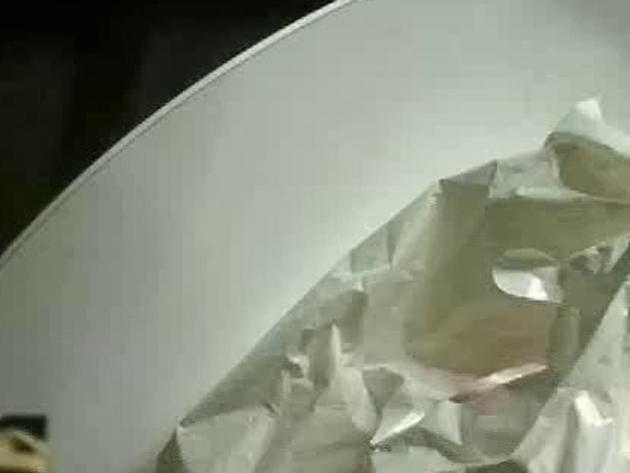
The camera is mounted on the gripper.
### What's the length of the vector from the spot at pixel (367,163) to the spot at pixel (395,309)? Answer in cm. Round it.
Around 7 centimeters, point to point.

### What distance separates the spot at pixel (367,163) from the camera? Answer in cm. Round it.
49 centimeters from the camera.

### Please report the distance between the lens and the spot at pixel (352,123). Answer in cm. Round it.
That's 48 centimeters.

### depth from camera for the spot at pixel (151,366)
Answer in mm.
484 millimeters, roughly.

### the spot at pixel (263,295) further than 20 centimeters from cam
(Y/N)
Y

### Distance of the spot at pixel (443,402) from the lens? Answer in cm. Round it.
I'd estimate 41 centimeters.

